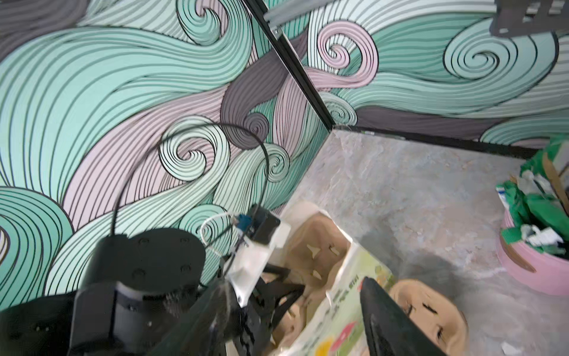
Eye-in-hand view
<question>Give me the depth of the surface at (396, 142). Report lengths in centimeters.</question>
<answer>57.5 cm</answer>
<question>How much further from the lens than the surface at (323, 51) is the surface at (365, 149) (centimeters)?</question>
<answer>8.6 cm</answer>
<question>Which object has the greater depth, the surface at (403, 115) or the surface at (95, 36)?</question>
<answer>the surface at (403, 115)</answer>
<question>Compared with the surface at (94, 43), is the surface at (276, 96) closer to the camera? Yes or no?</question>
<answer>no</answer>
<question>Q: distance between the surface at (396, 142) and the surface at (323, 51) (centimeters)?</question>
<answer>30.9 cm</answer>
